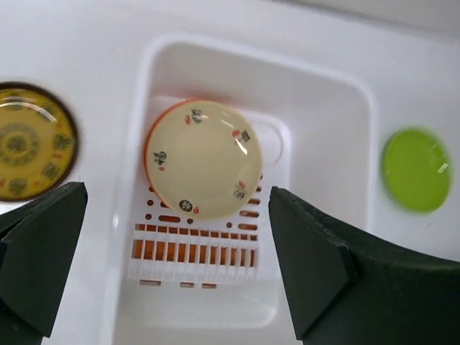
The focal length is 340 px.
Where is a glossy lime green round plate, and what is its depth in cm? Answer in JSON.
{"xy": [416, 160], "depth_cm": 61.4}
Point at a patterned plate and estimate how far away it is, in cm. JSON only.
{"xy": [11, 133], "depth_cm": 42.6}
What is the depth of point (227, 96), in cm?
46.0
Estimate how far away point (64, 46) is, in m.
0.46
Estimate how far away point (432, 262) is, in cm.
6.9
